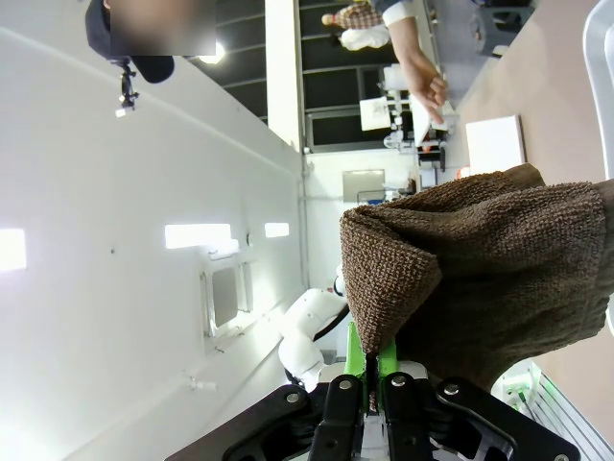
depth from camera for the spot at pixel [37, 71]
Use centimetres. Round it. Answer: 122 cm
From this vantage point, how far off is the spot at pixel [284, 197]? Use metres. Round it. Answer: 5.26 m
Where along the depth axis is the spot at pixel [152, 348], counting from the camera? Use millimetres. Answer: 2136 mm
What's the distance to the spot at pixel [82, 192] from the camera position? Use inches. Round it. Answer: 64 in
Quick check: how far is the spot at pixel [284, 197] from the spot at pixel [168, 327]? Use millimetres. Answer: 3271 mm
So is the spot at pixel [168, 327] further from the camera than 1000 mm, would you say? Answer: yep
